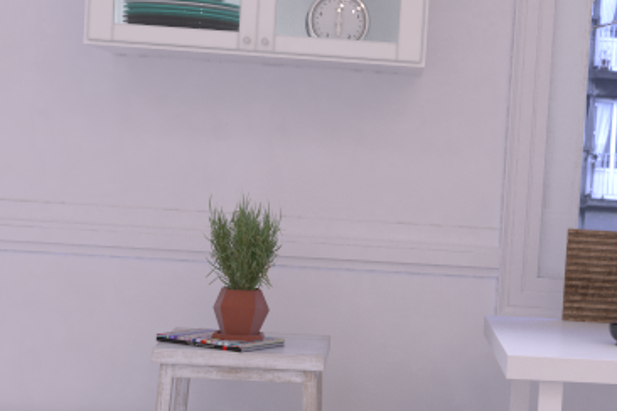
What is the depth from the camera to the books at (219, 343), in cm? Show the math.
Edges: (156, 340), (284, 345)
Actual size across the line of sight ≈ 30.9 cm
Size in the image = sqrt((284 - 156)^2 + (345 - 340)^2) = 128 px
Focal length ≈ 1490 px
Distance = focal length * actual size / size in the image = 1490 * 30.9 / 128 = 359.7 cm
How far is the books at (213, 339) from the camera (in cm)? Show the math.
Edges: (158, 333), (281, 347)
Actual size across the line of sight ≈ 29.9 cm
Size in the image = sqrt((281 - 158)^2 + (347 - 333)^2) = 124 px
Distance = focal length * actual size / size in the image = 1490 * 29.9 / 124 = 359.3 cm
